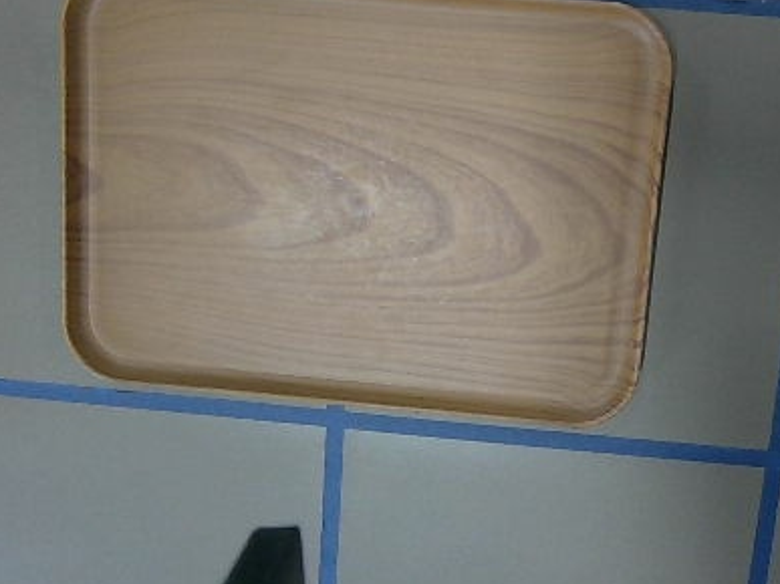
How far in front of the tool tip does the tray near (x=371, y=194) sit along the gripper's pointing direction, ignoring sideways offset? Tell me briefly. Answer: About 32.9 cm along the axis.
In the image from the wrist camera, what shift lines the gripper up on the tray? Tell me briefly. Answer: You'd go 8.4 cm left and 3.2 cm up.
